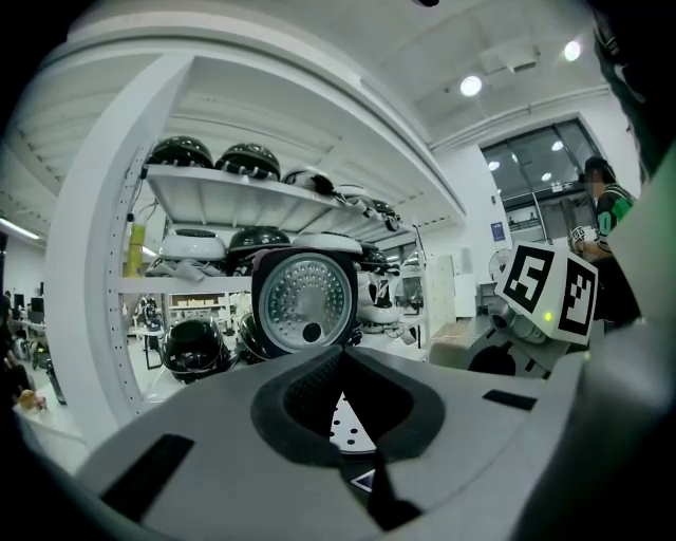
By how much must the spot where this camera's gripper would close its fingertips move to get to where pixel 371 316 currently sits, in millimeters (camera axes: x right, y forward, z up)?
(209, 957, -282)

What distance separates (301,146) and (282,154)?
0.25 meters

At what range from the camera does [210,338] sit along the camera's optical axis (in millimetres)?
593

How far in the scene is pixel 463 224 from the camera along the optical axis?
3.48 meters

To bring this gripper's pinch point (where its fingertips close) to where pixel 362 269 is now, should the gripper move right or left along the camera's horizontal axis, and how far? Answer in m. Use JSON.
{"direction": "right", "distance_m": 0.134}

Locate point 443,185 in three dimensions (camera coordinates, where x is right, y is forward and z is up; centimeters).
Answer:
(182.8, 235.9, 146.5)

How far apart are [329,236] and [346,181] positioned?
1.83 metres

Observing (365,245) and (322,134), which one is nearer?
(365,245)

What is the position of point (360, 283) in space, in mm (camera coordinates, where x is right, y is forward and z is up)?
(111, 838, -83)

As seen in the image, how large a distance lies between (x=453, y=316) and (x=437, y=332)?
69.7cm

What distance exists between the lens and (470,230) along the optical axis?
10.940 ft

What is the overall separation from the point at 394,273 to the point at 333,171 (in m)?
1.52

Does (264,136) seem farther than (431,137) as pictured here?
No

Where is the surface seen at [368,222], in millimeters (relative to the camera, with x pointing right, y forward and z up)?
(224, 1226, 361)

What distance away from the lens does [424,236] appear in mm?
4327

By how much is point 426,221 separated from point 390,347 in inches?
163.67

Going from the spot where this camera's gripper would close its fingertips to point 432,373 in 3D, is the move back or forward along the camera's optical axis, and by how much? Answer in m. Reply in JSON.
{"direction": "back", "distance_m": 0.053}

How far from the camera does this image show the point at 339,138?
143.5 centimetres

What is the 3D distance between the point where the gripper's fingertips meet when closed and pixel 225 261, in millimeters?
675

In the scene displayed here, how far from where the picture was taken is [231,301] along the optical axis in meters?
4.22

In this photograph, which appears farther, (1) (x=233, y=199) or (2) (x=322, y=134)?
(2) (x=322, y=134)

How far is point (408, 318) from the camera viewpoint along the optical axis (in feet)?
4.21

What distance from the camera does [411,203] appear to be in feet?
9.71

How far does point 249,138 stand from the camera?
1.22 metres

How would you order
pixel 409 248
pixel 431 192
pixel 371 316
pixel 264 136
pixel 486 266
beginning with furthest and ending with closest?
pixel 409 248 > pixel 486 266 > pixel 431 192 > pixel 264 136 > pixel 371 316

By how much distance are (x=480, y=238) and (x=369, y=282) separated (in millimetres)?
4069

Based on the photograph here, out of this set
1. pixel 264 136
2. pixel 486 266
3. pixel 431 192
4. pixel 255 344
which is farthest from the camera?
pixel 486 266
